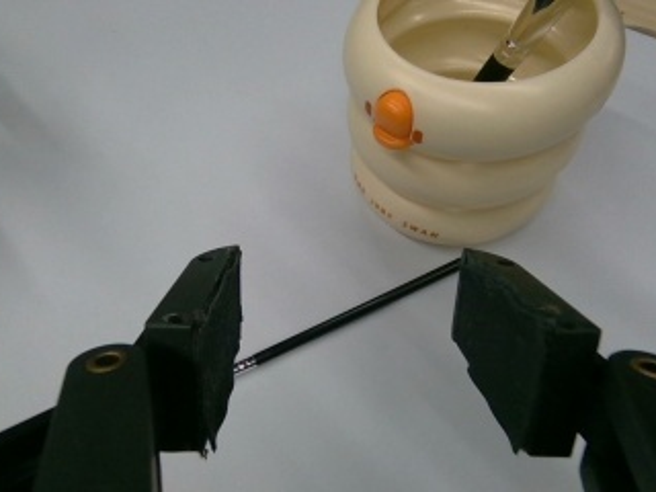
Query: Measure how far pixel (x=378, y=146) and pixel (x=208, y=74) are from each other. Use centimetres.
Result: roughly 18.2 centimeters
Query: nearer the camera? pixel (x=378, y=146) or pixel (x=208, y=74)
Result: Pixel (x=378, y=146) is in front.
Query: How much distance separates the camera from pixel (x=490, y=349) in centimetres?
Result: 8.5 centimeters, roughly.
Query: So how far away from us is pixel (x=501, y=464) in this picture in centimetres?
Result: Somewhere near 18.4 centimeters.
